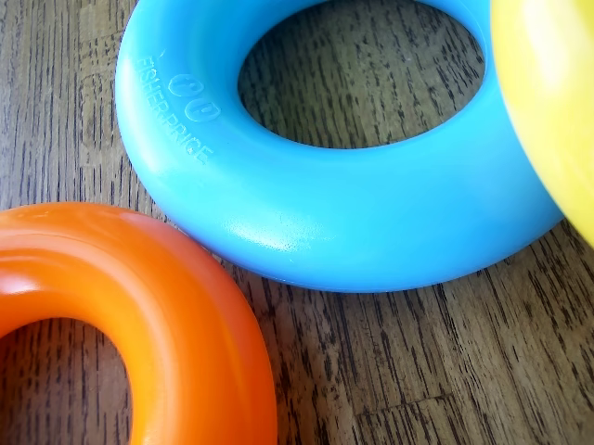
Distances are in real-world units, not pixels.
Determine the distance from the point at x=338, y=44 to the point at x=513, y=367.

3.9 inches.

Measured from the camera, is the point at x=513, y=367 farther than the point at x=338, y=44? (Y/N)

N.

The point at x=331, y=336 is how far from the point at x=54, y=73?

4.8 inches.

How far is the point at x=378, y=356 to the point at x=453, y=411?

0.7 inches.

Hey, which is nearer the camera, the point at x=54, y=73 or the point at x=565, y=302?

The point at x=565, y=302.

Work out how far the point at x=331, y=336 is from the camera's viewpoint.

4.1 inches.

